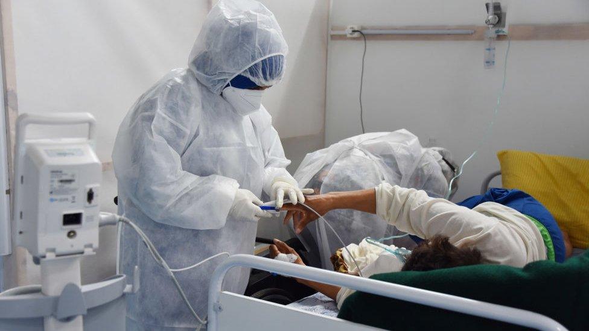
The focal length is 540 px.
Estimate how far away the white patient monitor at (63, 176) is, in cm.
93.5
